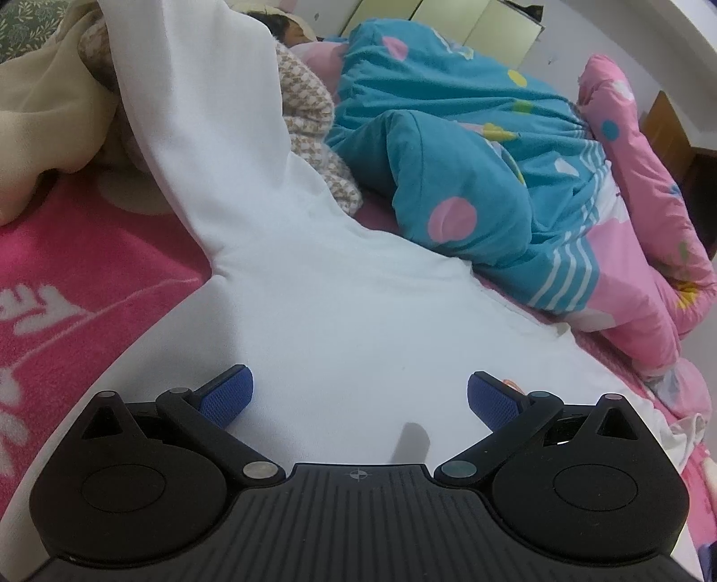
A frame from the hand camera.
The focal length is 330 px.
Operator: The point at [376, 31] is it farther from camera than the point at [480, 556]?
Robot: Yes.
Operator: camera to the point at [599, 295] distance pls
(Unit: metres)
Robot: 0.367
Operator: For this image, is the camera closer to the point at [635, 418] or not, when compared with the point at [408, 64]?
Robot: Yes.
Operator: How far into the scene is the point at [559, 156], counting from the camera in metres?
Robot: 0.499
